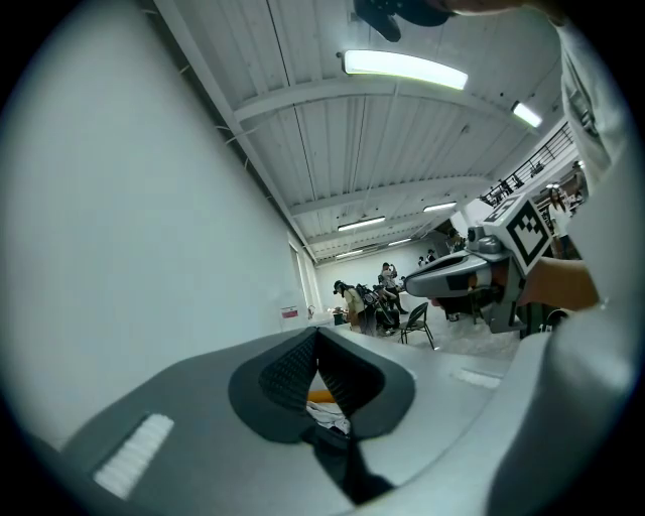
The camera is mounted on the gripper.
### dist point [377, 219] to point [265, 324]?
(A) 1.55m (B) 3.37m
B

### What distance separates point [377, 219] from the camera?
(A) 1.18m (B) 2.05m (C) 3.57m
C

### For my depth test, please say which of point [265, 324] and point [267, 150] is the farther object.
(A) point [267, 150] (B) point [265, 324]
A

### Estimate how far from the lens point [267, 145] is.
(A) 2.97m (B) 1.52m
B

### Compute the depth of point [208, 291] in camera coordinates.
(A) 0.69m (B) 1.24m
A

